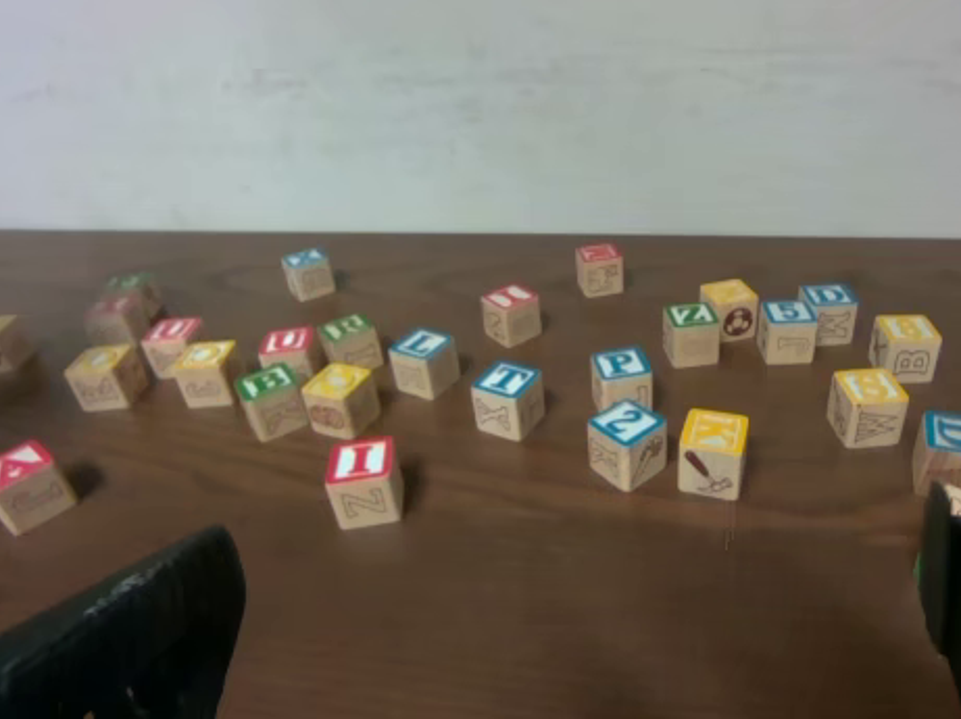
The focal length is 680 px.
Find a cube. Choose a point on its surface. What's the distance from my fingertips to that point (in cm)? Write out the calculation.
Where the fingertips would meet: pixel (575, 589), depth ≈ 9.5 cm
Cube: pixel (21, 482), depth ≈ 33.1 cm
Forward = object depth - fingertip depth = 33.1 - 9.5 = 23.6 cm
Right of the fingertips ≈ -27.4 cm
Down from the fingertips ≈ 3.5 cm
Straight-line distance = √(forward² + right² + down²) = √(23.6² + (-27.4)² + 3.5²) = 36.3 cm
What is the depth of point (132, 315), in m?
0.491
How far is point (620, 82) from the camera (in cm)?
55.8
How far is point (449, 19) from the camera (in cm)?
55.5
